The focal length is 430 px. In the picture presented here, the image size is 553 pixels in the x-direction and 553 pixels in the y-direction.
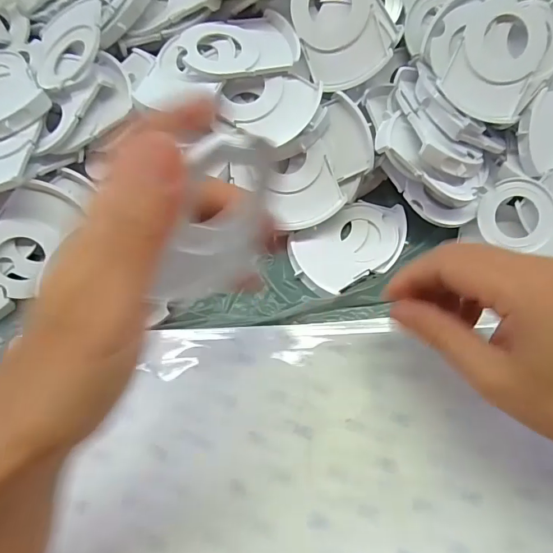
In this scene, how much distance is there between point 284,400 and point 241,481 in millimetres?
51

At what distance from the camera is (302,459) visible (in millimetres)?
248

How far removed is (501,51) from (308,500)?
0.310 meters

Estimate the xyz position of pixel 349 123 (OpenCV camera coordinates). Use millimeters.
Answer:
(53, -109, 304)

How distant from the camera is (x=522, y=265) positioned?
0.167 meters

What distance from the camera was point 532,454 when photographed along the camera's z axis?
0.232 meters

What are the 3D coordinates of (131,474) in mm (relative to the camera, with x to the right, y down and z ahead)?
(-83, 114, 253)

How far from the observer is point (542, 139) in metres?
0.282

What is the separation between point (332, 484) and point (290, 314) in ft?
0.352

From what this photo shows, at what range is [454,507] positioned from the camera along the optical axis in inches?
8.95

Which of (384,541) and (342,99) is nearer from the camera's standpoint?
(384,541)

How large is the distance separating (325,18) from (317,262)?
168 mm

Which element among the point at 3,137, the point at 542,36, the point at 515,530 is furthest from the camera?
the point at 3,137

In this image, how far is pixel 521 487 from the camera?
22.8 centimetres

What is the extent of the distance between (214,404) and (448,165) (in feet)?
0.694

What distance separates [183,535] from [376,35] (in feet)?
1.097

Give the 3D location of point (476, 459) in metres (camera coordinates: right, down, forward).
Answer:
(0.114, 0.104, 0.233)

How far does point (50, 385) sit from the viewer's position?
12.9 cm

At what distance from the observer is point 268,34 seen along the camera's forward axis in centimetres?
30.9

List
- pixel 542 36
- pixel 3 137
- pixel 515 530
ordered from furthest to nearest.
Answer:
pixel 3 137 → pixel 542 36 → pixel 515 530

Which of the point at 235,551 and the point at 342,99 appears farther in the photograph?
the point at 342,99

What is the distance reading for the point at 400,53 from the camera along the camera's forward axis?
1.032 ft

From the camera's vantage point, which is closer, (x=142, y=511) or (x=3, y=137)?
(x=142, y=511)
